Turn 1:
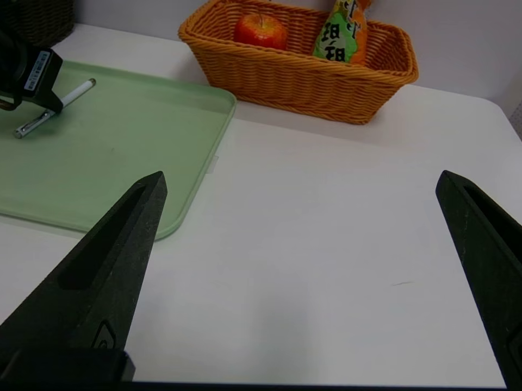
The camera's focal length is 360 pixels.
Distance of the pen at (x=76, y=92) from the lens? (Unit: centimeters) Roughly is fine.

42

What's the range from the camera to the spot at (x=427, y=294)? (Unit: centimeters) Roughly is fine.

29

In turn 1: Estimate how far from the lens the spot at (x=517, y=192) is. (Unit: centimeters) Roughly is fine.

40

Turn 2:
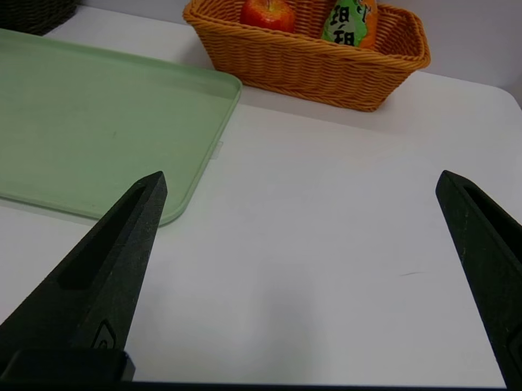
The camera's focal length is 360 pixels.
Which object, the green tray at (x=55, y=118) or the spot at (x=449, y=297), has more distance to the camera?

green tray at (x=55, y=118)

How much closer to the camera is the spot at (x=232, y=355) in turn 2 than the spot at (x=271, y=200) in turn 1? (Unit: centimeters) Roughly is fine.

13

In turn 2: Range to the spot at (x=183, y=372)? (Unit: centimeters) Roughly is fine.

21

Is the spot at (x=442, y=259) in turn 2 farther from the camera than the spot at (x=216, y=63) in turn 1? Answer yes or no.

No

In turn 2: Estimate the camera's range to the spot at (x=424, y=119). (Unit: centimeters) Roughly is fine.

47

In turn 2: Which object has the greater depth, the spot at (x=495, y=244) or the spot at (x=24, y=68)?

spot at (x=24, y=68)

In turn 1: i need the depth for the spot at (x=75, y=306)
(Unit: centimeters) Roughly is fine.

7

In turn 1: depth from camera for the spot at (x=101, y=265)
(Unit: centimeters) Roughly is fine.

9

